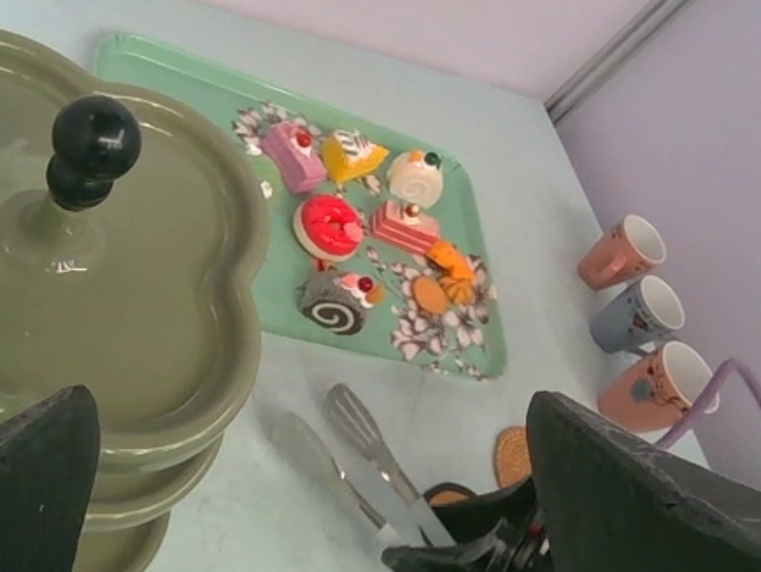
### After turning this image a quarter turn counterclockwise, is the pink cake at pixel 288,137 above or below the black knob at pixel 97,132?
above

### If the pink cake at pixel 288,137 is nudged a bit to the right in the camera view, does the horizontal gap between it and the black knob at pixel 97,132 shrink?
no

